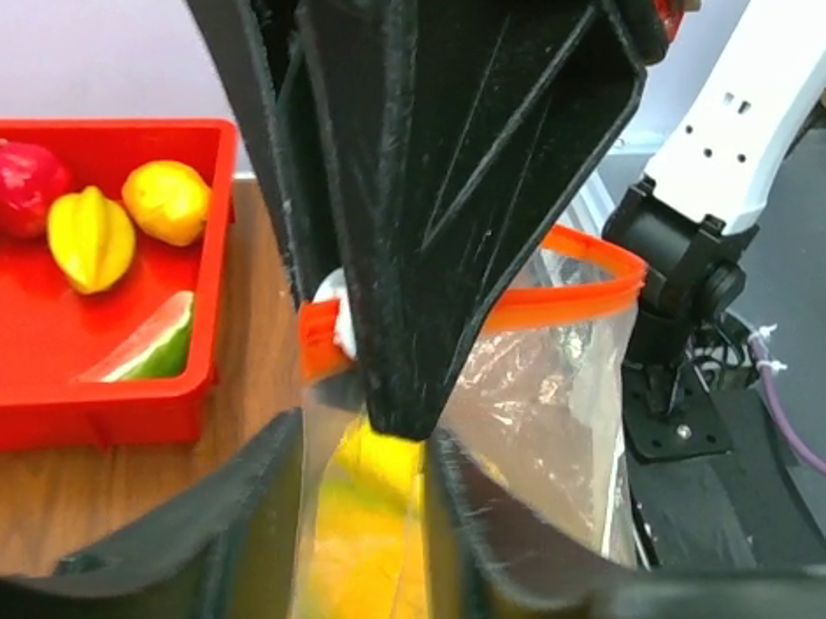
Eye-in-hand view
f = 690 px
measured depth of the lime wedge near (153, 355) - 0.444 m
the red tray near (0, 351) depth (from camera) - 0.490 m
width of the starfruit near (92, 234) in scene - 0.064 m
